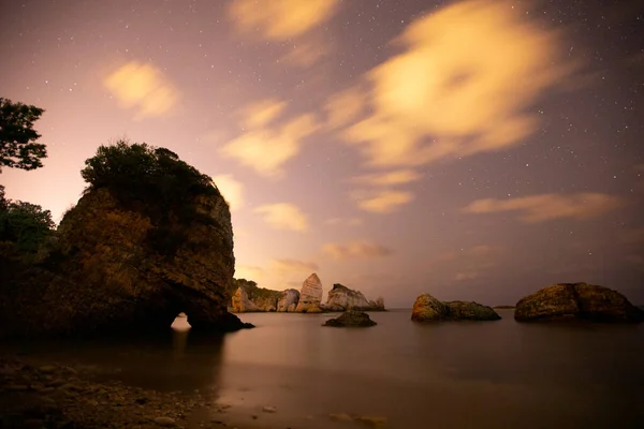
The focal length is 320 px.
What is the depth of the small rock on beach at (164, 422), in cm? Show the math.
Endpoints: (154, 420), (175, 422)
True size ≈ 40.9 cm
Apparent size = √((175 − 154)² + (422 − 420)²) = 21 px
Distance = focal length × true size / apparent size = 320 × 40.9 / 21 = 623.2 cm
